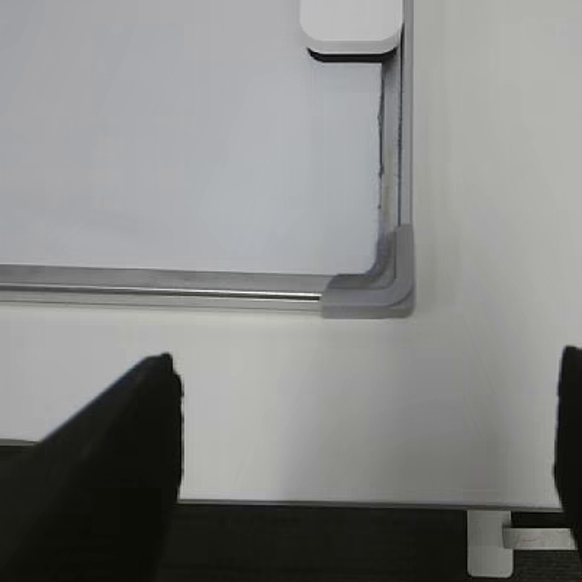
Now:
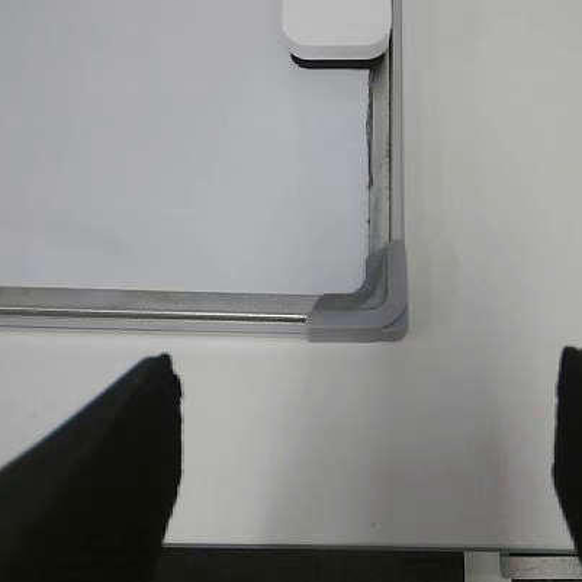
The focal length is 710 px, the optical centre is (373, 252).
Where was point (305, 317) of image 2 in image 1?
[319, 295]
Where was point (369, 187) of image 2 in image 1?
[380, 175]
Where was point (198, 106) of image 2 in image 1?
[219, 97]
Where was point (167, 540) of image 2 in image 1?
[193, 496]
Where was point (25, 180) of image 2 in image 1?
[59, 166]
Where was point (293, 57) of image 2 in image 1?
[310, 51]
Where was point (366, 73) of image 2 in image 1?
[379, 66]
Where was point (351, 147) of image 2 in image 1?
[364, 137]
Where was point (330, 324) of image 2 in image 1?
[342, 302]
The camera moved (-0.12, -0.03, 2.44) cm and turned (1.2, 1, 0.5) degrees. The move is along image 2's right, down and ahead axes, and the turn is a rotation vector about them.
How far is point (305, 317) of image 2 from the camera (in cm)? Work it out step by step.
In image 1: (319, 295)
Lens distortion: small
Corrected for the turn = (319, 295) rotated by (-1.2, -1, -0.5) degrees = (307, 311)
Shift in y = 311 − 317 = -6 px, too small to triangulate
Depth by eye ≈ 32.6 cm
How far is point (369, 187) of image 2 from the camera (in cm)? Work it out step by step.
In image 1: (380, 175)
Lens distortion: small
Corrected for the turn = (380, 175) rotated by (-1.2, -1, -0.5) degrees = (367, 190)
Shift in y = 190 − 187 = 3 px, too small to triangulate
Depth by eye ≈ 36.4 cm
